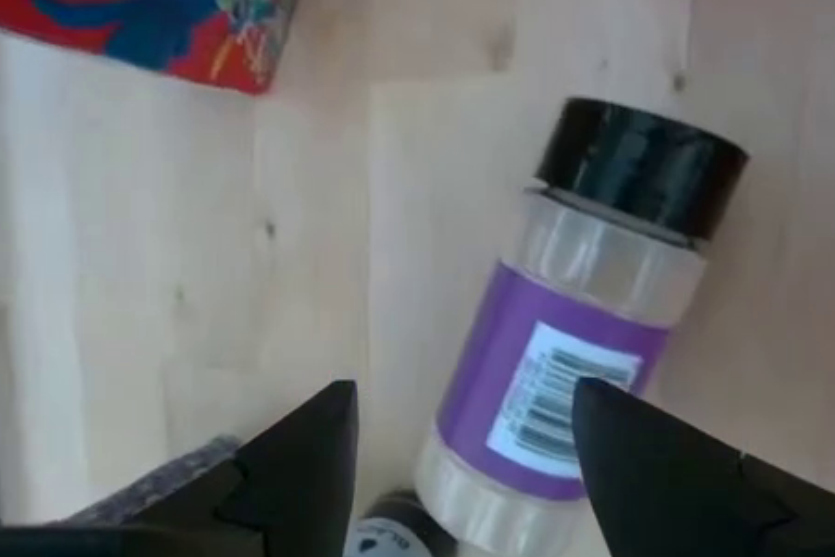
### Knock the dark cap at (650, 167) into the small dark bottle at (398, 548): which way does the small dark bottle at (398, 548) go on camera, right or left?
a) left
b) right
a)

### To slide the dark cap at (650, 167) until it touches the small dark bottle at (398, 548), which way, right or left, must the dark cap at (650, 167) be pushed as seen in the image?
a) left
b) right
a)

